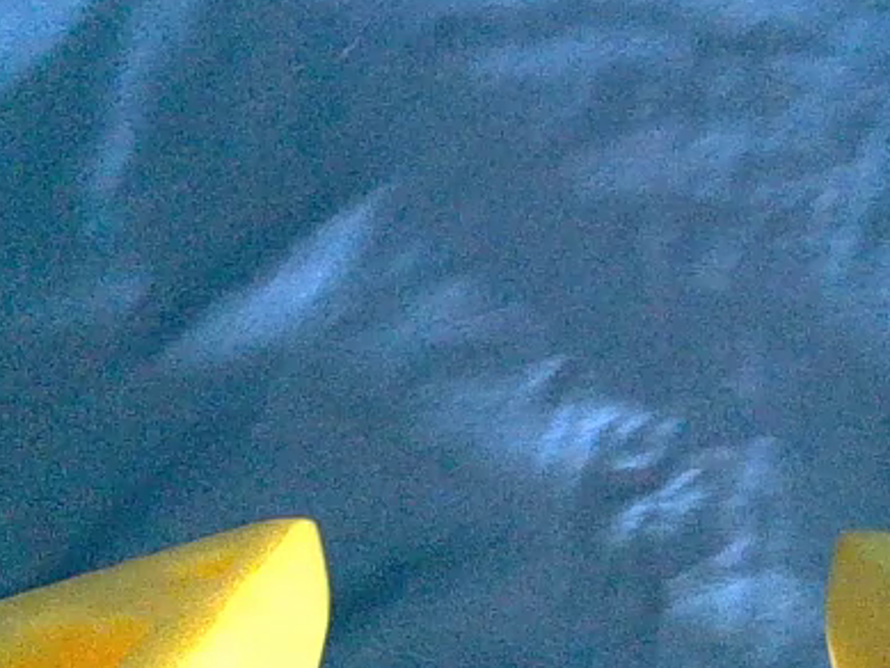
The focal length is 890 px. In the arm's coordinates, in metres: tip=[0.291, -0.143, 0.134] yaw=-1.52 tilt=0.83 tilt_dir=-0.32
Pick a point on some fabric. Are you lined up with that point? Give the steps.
Fabric: at (520, 145)
Going straight down, the gripper lands at: (386, 538)
Offset right in the image ≈ 0.030 m
Offset up in the image ≈ 0.099 m
Image right, in the arm's axes = (cos(yaw), sin(yaw)) = (cos(-1.52), sin(-1.52)) = (0.051, -0.999)
Image up, in the arm's axes = (-sin(yaw), cos(yaw)) = (0.999, 0.051)
Move = offset right * image right + offset up * image up = 0.030 * (0.051, -0.999) + 0.099 * (0.999, 0.051) = (0.100, -0.025) m
New position = tip + move = (0.291, -0.143) + (0.100, -0.025) = (0.391, -0.168) m
Distance to move = sqrt(0.100^2 + (-0.025)^2) = 0.103 m
Lined up (within 0.02 m)? 0.103 >= 0.02, so no
